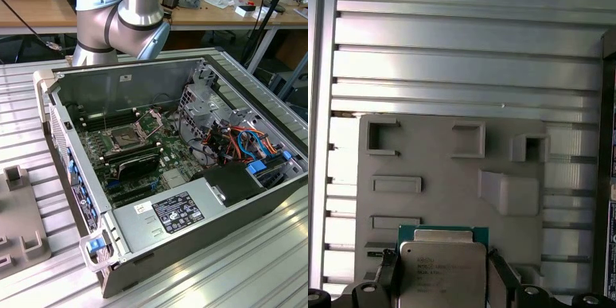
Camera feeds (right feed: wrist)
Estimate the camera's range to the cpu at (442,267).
Maybe 149 mm.
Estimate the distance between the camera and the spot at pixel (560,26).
The camera is 390 mm from the spot at pixel (560,26).
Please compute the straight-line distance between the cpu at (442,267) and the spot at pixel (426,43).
I get 294 mm.
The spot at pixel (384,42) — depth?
Its depth is about 369 mm.
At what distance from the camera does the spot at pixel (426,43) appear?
374 mm.
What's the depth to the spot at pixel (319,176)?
Estimated at 357 mm.
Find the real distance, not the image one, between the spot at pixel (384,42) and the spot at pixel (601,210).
Roughly 318 mm.
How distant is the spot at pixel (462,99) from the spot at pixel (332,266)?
I'd say 254 mm.
